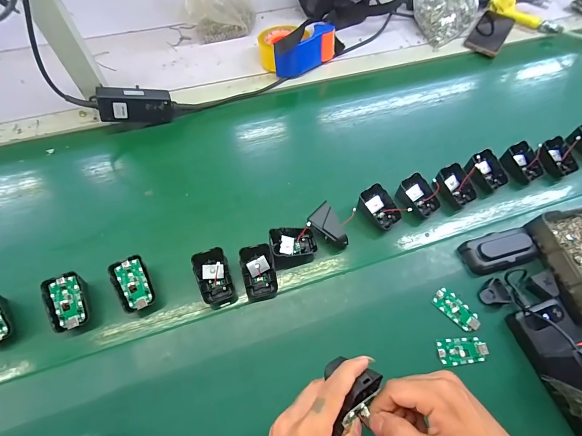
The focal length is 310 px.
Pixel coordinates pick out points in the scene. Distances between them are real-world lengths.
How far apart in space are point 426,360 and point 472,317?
90 mm

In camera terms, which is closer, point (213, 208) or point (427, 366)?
point (427, 366)

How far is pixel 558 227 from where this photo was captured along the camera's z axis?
1.589 ft

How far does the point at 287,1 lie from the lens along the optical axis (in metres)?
0.796

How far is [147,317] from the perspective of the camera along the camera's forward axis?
1.366ft

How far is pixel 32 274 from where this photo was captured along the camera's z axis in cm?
44.0

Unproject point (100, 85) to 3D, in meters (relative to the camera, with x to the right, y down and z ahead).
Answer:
(-0.322, -0.223, 0.530)

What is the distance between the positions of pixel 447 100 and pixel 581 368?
1.675 feet

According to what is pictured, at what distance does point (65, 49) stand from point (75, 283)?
1.147ft

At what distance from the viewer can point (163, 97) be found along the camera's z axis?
55.6 centimetres

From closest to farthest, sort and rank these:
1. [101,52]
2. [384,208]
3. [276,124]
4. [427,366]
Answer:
1. [427,366]
2. [384,208]
3. [276,124]
4. [101,52]

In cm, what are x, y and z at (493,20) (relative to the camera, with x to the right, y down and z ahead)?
(53.9, -52.7, 83.5)

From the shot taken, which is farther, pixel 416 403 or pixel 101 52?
pixel 101 52

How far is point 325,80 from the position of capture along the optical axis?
2.287 feet

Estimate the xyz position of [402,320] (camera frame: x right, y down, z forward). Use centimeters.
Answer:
(15.1, 13.9, 42.6)

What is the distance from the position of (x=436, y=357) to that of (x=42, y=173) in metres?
0.665

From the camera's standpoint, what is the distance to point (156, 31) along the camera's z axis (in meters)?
0.734

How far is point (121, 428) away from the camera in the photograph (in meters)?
0.370

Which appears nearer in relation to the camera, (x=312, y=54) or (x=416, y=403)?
(x=416, y=403)

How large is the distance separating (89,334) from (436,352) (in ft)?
1.471

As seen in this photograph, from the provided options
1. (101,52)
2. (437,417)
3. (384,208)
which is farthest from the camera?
(101,52)

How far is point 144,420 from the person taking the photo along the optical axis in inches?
14.78

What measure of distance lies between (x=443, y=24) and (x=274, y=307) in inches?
28.83
